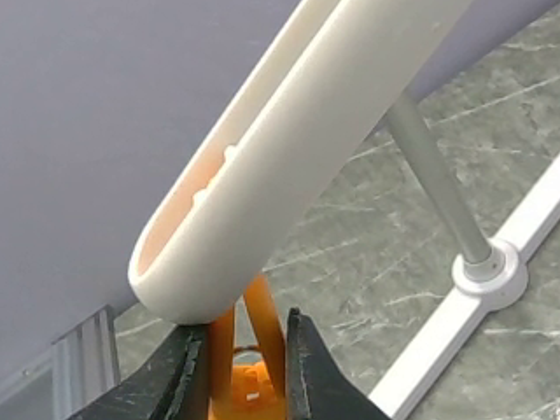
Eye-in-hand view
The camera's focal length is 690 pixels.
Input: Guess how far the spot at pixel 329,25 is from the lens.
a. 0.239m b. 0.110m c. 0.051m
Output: b.
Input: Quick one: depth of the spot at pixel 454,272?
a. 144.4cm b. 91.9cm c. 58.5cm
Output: c.
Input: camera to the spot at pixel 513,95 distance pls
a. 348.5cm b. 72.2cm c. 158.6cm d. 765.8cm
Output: b.
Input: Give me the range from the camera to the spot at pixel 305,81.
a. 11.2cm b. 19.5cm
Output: a.
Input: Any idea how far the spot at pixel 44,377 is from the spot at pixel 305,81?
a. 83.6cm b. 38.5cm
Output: a.
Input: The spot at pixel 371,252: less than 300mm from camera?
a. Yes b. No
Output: b.
